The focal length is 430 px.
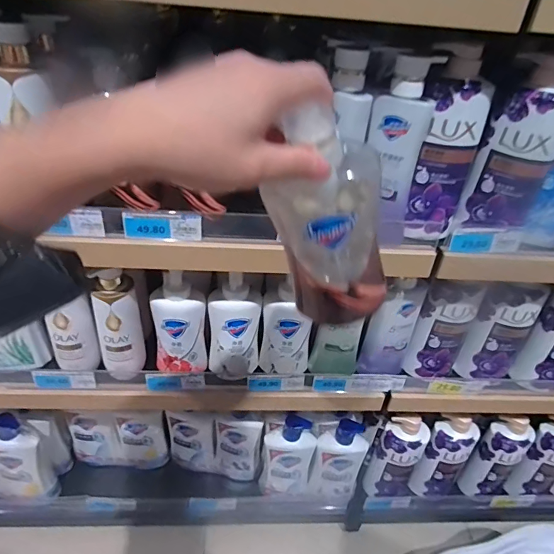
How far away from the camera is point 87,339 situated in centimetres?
71.5

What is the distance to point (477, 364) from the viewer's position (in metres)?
0.799

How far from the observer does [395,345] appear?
2.487 feet

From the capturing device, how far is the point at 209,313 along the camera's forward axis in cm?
71.4

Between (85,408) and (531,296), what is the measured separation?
2.772 ft

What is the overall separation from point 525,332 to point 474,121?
1.379ft

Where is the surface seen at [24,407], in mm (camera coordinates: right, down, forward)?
(-488, 251, 832)

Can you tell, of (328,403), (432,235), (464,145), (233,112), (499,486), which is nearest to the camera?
(233,112)

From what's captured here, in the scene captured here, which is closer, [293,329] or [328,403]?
[293,329]

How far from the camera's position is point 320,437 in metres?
0.886

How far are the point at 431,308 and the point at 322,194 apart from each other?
48.3 cm

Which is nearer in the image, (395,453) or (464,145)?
(464,145)

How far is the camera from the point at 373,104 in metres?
0.512

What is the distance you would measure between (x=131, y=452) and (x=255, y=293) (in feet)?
1.850

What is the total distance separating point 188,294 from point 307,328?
20.7cm

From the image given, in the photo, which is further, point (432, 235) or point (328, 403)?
point (328, 403)

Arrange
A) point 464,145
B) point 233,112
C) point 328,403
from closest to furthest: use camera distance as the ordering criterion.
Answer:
1. point 233,112
2. point 464,145
3. point 328,403

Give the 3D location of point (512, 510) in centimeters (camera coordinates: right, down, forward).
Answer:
(55.8, 55.2, 102.0)

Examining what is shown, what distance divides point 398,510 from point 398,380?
1.374 feet

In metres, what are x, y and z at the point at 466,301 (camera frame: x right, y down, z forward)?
(0.311, 0.041, 0.707)

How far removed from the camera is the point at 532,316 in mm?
727

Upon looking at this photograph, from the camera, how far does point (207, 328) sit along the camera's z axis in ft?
2.429

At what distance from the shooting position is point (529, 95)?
504 mm
